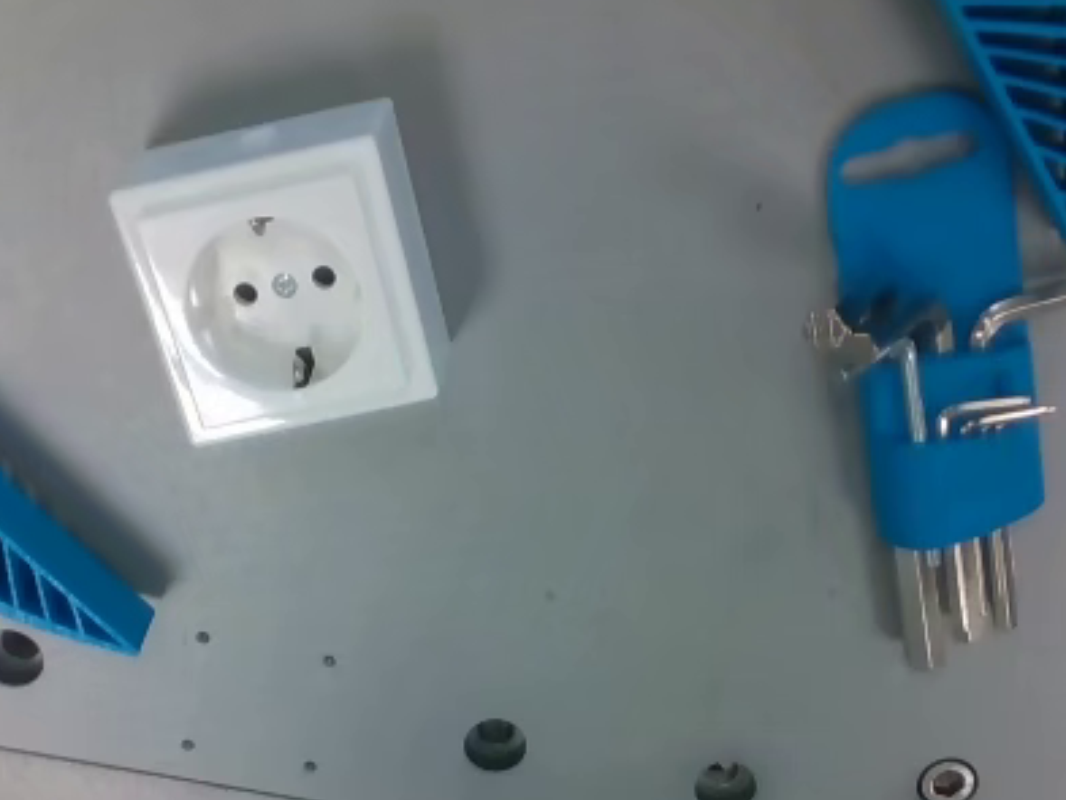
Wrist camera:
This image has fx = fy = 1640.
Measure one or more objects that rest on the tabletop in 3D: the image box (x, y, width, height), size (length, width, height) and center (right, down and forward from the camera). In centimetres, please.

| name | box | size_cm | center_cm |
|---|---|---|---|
| white power socket | [111, 100, 339, 345] | [6.3, 6.3, 5.1] | [-5.6, -3.2, 40.0] |

